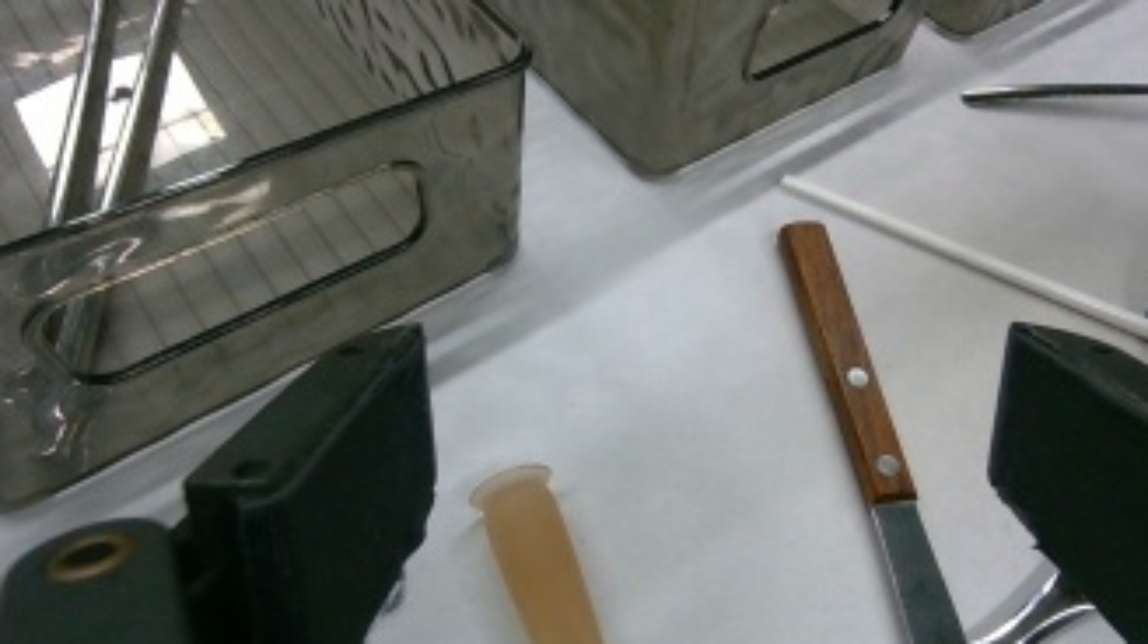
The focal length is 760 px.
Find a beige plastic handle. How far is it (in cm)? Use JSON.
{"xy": [512, 495], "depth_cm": 19.0}
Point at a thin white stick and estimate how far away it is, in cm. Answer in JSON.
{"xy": [981, 264], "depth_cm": 26.8}
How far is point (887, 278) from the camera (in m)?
0.259
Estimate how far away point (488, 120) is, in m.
0.185
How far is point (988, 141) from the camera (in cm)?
31.1
